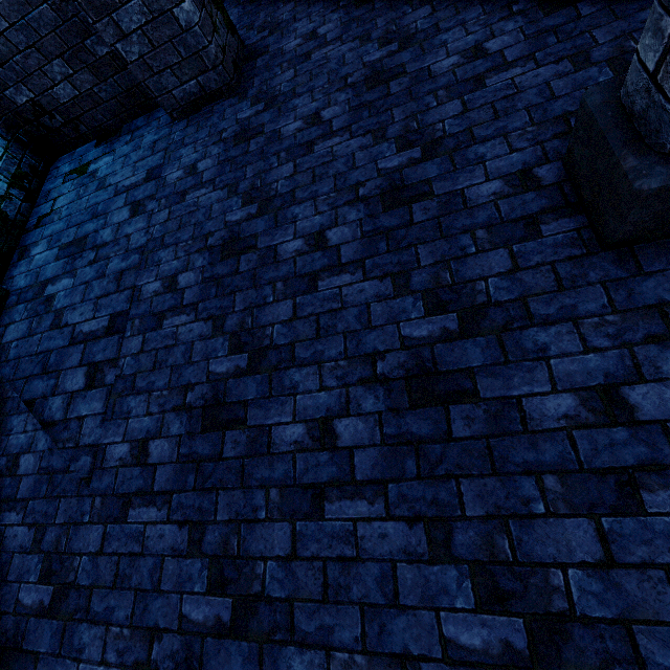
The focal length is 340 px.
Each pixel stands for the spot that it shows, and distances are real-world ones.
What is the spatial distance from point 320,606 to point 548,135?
3228 mm

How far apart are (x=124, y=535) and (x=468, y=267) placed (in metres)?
2.95

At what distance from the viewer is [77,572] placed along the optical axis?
2.34 meters

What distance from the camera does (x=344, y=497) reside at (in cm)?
190

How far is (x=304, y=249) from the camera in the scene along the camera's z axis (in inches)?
107

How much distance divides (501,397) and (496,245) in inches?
38.4

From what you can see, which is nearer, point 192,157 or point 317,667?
point 317,667

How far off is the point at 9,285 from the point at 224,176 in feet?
10.8

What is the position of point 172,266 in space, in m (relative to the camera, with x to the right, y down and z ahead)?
(-1.57, -0.66, 3.24)

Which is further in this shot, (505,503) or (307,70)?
(307,70)

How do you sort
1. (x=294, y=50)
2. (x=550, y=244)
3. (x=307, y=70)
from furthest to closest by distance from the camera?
(x=294, y=50)
(x=307, y=70)
(x=550, y=244)

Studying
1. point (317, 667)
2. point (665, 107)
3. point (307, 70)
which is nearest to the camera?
point (665, 107)

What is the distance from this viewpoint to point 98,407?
9.46ft

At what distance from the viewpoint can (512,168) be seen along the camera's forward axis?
230 centimetres

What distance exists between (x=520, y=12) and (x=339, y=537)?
4.26 metres

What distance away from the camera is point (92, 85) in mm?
4363

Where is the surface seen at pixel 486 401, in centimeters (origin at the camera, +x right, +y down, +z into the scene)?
(82, 36, 183)

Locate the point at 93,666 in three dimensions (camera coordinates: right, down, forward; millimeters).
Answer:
(-1480, 2032, 2055)

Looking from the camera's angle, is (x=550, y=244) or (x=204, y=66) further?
(x=204, y=66)

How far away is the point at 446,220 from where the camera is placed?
234 cm

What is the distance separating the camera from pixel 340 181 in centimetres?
285

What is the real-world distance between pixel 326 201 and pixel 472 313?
5.13 ft

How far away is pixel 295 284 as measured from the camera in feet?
8.55
